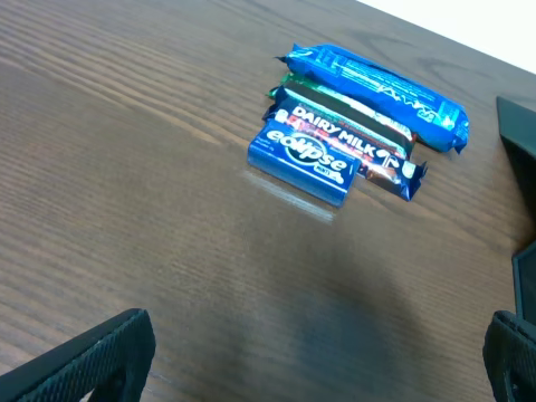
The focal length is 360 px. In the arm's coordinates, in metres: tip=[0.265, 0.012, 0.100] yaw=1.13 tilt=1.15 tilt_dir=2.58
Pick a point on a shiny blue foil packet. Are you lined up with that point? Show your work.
Shiny blue foil packet: pixel (394, 95)
Where the gripper would land if it went straight down: below the picture
Error right in the picture ~ 0.090 m
Error up in the picture ~ 0.236 m
Picture right, in the arm's axes = (cos(yaw), sin(yaw)) = (cos(1.13), sin(1.13)) = (0.427, 0.904)
Picture up, in the arm's axes = (-sin(yaw), cos(yaw)) = (-0.904, 0.427)
Move = error right * picture right + error up * picture up = 0.090 * (0.427, 0.904) + 0.236 * (-0.904, 0.427) = (-0.175, 0.182) m
New position = tip + move = (0.265, 0.012) + (-0.175, 0.182) = (0.090, 0.194) m
Distance to move = sqrt((-0.175)**2 + 0.182**2) = 0.252 m
Lined up (within 0.02 m)? 0.252 >= 0.02, so no
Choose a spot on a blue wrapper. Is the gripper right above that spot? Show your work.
Blue wrapper: pixel (293, 155)
Where the gripper would land if it went straight down: below the picture
Error right in the picture ~ 0.007 m
Error up in the picture ~ 0.156 m
Picture right, in the arm's axes = (cos(yaw), sin(yaw)) = (cos(1.13), sin(1.13)) = (0.427, 0.904)
Picture up, in the arm's axes = (-sin(yaw), cos(yaw)) = (-0.904, 0.427)
Move = error right * picture right + error up * picture up = 0.007 * (0.427, 0.904) + 0.156 * (-0.904, 0.427) = (-0.138, 0.073) m
New position = tip + move = (0.265, 0.012) + (-0.138, 0.073) = (0.127, 0.085) m
Distance to move = sqrt((-0.138)**2 + 0.073**2) = 0.156 m
Lined up (within 0.02 m)? 0.156 >= 0.02, so no
